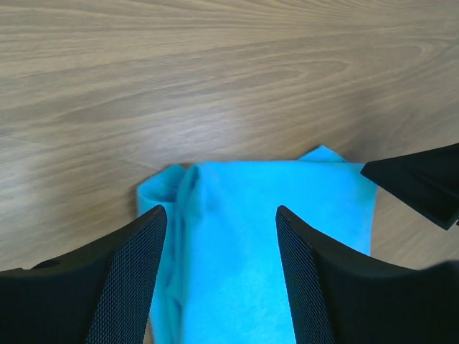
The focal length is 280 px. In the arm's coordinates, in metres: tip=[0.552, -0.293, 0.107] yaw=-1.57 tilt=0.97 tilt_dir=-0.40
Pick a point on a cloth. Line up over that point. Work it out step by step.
Cloth: pixel (204, 279)
Spot straight below the gripper: (185, 202)
Error right in the picture ≈ 0.017 m
Error up in the picture ≈ -0.059 m
Picture right, in the arm's axes = (cos(yaw), sin(yaw)) = (cos(-1.57), sin(-1.57)) = (0.001, -1.000)
Picture up, in the arm's axes = (-sin(yaw), cos(yaw)) = (1.000, 0.001)
Move = error right × picture right + error up × picture up = 0.017 × (0.001, -1.000) + (-0.059) × (1.000, 0.001) = (-0.059, -0.017) m
Target = tip + move = (0.552, -0.293) + (-0.059, -0.017) = (0.493, -0.310) m
Distance to move = √((-0.059)² + (-0.017)²) = 0.061 m
Lined up before moving (within 0.02 m)? 0.061 ≥ 0.02, so no
